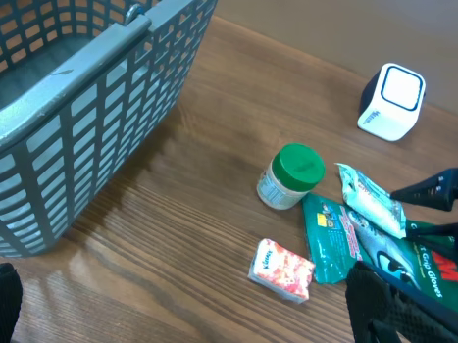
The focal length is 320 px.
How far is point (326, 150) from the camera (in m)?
0.565
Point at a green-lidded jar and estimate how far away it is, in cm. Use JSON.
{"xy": [291, 174], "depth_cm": 40.9}
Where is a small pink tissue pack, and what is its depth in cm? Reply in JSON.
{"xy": [282, 270], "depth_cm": 39.0}
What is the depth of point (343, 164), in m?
0.553
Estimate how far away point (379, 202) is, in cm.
46.7
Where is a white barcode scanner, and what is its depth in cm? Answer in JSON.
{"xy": [392, 100], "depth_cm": 57.9}
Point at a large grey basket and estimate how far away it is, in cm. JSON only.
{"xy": [47, 97], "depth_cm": 14.9}
